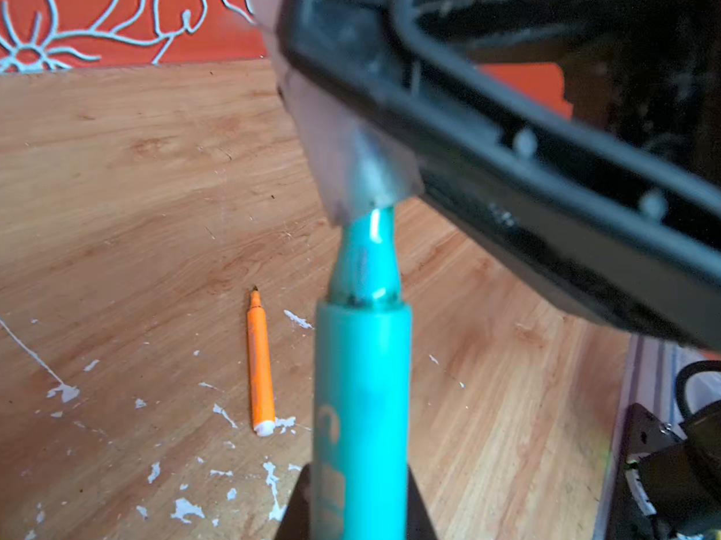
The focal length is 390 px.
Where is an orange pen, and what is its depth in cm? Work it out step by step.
Pixel: (258, 320)
Endpoints: (254, 287), (265, 436)
Apparent span = √((265 − 254)² + (436 − 287)²) = 149 px
Physical span ≈ 12.1 cm
Distance from the camera = focal length × physical span ÷ apparent span = 390 × 12.1 ÷ 149 = 31.7 cm
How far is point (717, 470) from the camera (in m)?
0.293
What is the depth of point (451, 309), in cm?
44.0
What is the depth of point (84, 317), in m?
0.290
